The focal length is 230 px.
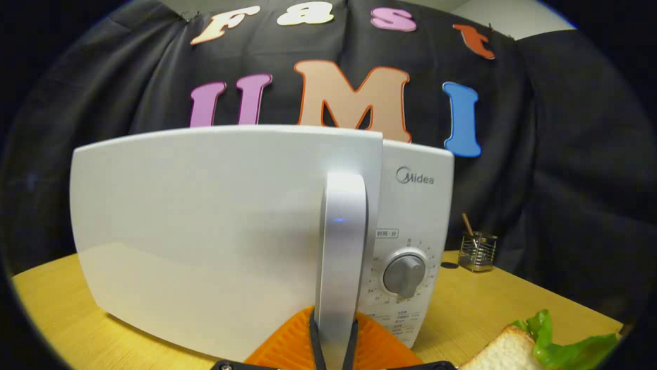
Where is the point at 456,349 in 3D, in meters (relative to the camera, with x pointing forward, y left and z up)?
(0.164, -0.155, -0.215)

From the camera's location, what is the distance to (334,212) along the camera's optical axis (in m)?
0.111

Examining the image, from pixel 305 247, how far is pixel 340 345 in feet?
0.244

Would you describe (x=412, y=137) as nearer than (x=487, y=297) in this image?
No

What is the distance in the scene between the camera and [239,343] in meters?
0.135

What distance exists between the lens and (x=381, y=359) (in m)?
0.070

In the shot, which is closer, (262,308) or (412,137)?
(262,308)

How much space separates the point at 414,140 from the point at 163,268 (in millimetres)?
640

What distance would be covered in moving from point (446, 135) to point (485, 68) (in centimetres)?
46.3

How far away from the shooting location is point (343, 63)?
607 mm

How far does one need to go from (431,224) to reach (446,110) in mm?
615

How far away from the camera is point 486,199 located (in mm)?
617

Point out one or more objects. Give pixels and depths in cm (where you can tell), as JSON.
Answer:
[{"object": "door", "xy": [197, 237], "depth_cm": 13.6}, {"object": "white microwave", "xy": [416, 223], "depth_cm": 15.7}, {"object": "glass", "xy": [477, 251]}]

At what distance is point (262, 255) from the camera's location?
13.8 centimetres

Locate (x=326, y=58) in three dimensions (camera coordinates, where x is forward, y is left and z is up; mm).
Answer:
(605, 8, 452)

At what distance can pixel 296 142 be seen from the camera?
14.1 cm

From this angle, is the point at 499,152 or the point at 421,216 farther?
the point at 499,152

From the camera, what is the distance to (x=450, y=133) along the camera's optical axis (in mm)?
608
